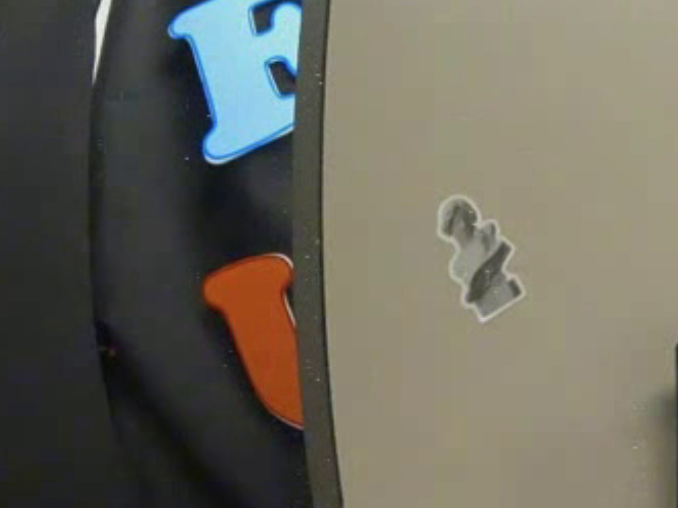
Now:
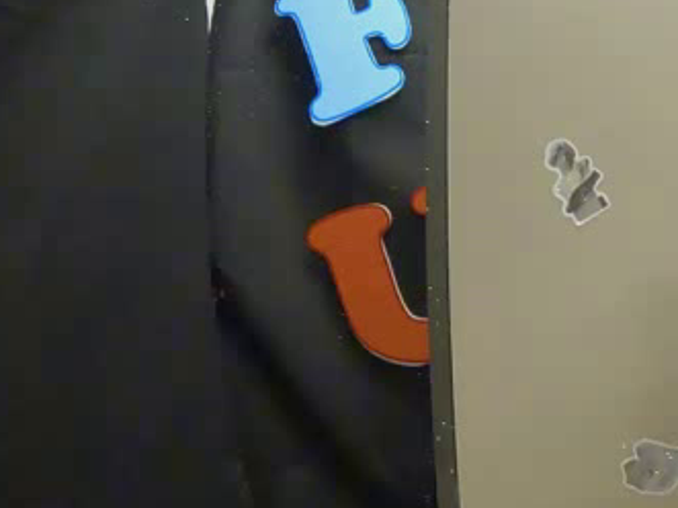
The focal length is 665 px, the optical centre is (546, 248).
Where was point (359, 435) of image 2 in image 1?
[271, 505]
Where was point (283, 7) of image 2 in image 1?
[178, 28]
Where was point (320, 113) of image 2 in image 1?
[215, 149]
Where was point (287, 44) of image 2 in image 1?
[181, 70]
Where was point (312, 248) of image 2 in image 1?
[208, 302]
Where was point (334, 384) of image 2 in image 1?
[240, 451]
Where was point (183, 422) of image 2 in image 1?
[77, 494]
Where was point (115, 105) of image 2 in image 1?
out of view
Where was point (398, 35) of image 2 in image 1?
[302, 60]
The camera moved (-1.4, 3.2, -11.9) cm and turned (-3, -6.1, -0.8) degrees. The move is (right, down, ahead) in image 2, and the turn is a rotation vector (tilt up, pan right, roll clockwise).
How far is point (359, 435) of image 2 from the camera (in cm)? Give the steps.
Same point in image 1: (271, 505)
Lens distortion: too large to triangulate
Depth ~ 111.7 cm
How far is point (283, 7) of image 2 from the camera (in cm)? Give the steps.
Same point in image 1: (178, 28)
Lens distortion: too large to triangulate
Depth ~ 102.8 cm
